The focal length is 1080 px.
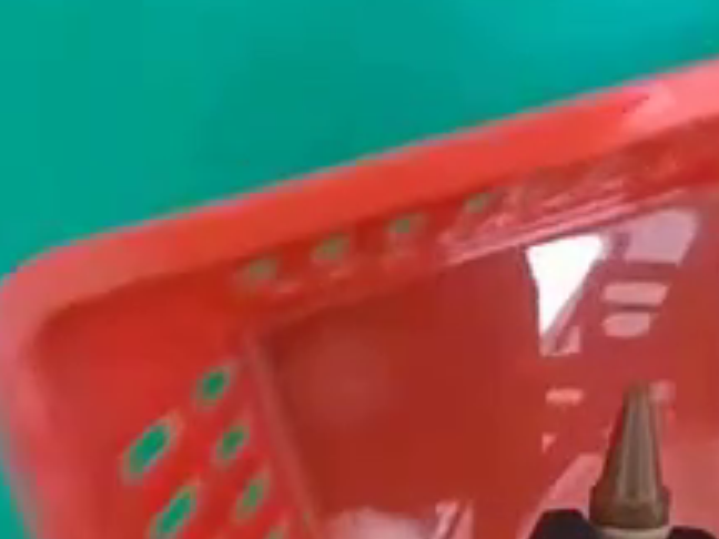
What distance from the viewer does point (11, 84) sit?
0.495 ft

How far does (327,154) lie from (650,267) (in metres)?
0.048

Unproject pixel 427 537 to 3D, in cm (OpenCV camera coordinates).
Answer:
(1.0, 4.0, 15.8)

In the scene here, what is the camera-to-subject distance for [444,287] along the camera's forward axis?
152mm

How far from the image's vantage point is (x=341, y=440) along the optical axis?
0.505 ft

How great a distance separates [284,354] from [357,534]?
29 mm

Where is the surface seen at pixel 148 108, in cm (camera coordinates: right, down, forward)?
(-2.7, -2.1, 15.2)

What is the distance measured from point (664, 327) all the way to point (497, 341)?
25mm

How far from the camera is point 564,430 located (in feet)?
0.509

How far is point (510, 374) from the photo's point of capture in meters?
0.154

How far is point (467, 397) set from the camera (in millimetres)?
154

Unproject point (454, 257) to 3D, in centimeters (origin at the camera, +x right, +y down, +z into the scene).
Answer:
(1.4, -0.2, 15.0)

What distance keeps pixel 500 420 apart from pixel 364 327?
0.024m

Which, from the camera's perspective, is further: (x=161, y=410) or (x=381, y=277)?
(x=381, y=277)

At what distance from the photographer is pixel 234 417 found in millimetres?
139

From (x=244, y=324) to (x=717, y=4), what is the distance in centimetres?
8.1

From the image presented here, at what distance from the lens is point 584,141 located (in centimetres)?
8.9

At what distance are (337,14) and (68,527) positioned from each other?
0.084 m

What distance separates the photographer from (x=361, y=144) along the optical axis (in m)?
0.153

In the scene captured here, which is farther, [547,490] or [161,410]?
[547,490]
